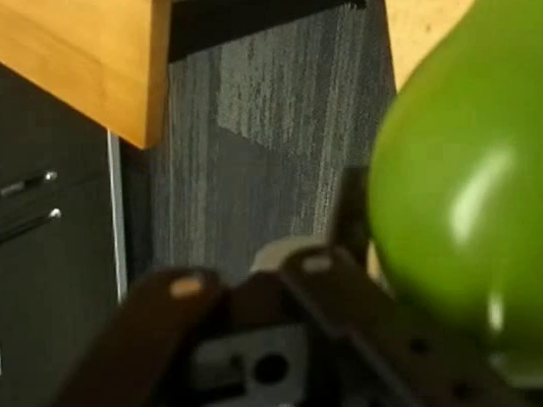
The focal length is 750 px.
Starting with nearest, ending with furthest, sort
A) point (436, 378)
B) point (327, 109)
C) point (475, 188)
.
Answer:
point (436, 378) → point (475, 188) → point (327, 109)

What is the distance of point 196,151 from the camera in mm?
1639

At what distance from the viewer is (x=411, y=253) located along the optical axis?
0.115 metres

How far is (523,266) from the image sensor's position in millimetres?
104

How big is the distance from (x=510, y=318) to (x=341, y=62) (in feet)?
3.994

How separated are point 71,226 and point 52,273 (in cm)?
10.6

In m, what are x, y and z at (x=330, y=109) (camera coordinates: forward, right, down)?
(1.349, 0.107, -0.170)

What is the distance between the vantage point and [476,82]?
11.1 centimetres

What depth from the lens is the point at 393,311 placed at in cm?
9.7

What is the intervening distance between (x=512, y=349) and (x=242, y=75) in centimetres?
138.9

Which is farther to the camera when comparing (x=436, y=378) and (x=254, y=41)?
(x=254, y=41)

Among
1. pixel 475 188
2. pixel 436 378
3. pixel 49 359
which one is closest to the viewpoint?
pixel 436 378

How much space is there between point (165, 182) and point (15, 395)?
0.552 meters

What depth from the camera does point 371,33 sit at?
1227 millimetres

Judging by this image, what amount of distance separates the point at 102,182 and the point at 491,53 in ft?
5.402

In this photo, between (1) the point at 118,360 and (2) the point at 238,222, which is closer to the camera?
(1) the point at 118,360

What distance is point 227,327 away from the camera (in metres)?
0.110

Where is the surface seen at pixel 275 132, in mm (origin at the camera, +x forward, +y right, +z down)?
(1462, 10, -137)

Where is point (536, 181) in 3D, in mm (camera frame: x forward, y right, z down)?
(102, 38, -3)

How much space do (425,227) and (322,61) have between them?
123.8 cm

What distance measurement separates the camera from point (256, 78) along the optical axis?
4.745 ft

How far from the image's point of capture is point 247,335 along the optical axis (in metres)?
0.107

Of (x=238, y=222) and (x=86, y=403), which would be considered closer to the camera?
(x=86, y=403)
